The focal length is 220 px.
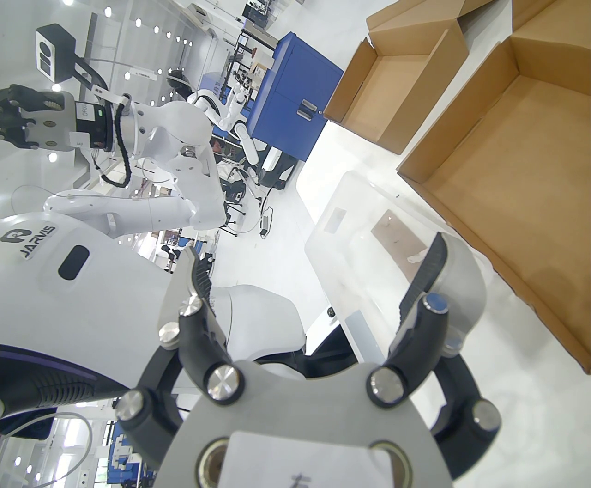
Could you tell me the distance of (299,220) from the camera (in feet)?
8.04

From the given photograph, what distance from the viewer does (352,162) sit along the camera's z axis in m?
0.57

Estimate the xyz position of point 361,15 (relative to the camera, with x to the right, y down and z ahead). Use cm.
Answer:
(63.5, -246.3, 236.9)

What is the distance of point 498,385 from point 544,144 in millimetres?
288

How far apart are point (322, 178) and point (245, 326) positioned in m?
0.46

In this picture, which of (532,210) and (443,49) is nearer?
(532,210)

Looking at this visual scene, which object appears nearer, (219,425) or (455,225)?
(219,425)

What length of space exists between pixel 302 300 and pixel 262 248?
1.25 meters

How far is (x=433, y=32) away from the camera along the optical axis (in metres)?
0.39

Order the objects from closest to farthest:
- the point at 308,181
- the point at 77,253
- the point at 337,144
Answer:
the point at 77,253
the point at 337,144
the point at 308,181

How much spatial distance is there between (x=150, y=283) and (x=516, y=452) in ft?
1.81

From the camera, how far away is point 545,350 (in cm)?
21.2

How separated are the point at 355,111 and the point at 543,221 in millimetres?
520

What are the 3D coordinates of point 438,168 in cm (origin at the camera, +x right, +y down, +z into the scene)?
(22.1, -10.7, 36.1)

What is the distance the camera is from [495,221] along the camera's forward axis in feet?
0.91

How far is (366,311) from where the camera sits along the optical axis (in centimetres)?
41.4

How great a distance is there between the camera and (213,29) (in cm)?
511.9

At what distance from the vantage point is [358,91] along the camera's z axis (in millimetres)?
639

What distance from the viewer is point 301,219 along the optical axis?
2425 millimetres

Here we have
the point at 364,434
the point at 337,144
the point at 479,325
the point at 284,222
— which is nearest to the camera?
the point at 364,434

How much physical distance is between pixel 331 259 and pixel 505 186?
0.33m

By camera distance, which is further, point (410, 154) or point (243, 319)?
point (243, 319)

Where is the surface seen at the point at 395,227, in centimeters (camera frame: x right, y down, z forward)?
(17.0, -1.1, 41.1)
